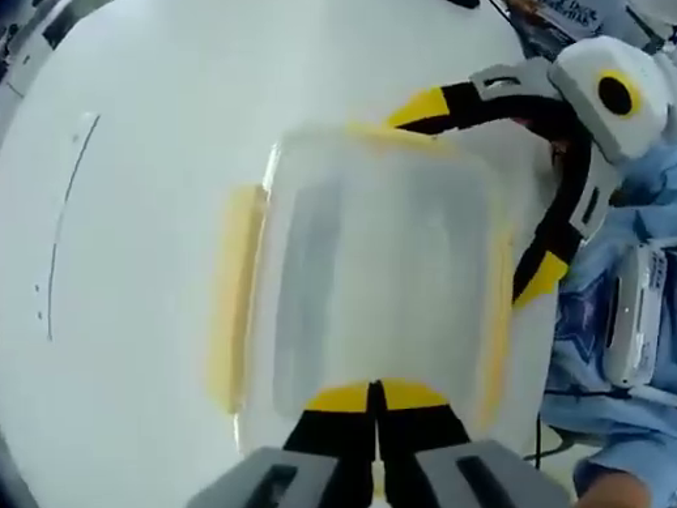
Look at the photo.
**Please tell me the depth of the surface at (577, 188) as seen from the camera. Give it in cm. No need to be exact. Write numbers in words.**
eleven centimetres

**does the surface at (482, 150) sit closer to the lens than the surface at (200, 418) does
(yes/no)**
no

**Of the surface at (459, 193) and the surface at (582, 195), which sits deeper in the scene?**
the surface at (459, 193)

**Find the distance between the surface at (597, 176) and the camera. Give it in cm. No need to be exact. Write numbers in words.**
eleven centimetres

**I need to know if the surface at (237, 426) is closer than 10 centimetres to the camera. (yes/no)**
no

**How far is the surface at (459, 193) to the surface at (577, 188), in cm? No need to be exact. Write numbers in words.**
eleven centimetres

